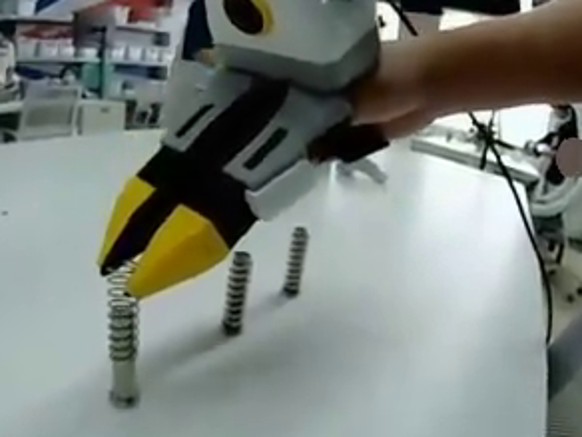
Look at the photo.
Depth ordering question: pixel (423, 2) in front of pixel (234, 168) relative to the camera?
No.
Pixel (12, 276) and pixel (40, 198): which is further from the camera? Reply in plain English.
Looks like pixel (40, 198).
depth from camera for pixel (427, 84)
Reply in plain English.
Estimated at 21.9 cm.
